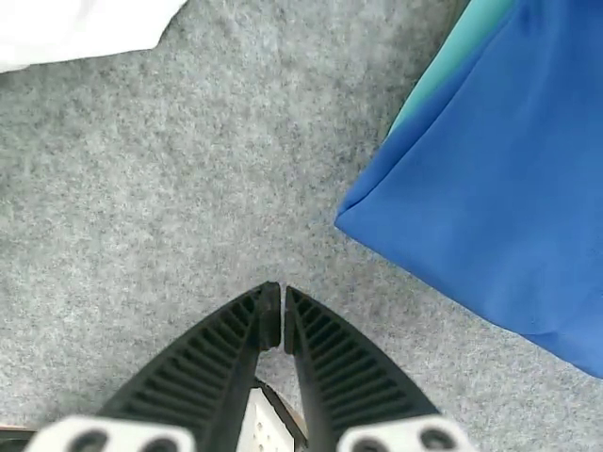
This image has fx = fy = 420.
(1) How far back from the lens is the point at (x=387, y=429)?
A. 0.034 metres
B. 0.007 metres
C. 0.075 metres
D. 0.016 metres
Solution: C
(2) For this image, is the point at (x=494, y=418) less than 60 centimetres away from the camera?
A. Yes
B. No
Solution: A
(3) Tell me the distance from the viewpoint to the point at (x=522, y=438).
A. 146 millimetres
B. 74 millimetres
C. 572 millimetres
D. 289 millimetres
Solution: D
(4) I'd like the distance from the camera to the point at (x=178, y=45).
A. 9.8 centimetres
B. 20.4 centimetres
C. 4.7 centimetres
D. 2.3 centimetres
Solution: B
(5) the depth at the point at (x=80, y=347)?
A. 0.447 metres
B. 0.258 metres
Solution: B
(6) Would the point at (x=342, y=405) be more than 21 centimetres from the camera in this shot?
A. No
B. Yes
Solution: A
